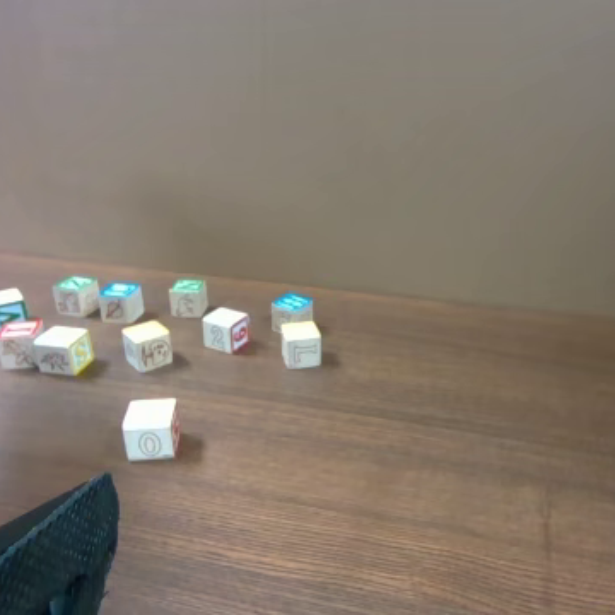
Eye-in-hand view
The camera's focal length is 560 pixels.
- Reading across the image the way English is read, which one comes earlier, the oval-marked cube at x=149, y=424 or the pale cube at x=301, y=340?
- The oval-marked cube
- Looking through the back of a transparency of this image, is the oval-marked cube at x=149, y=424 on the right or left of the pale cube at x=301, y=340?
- Right
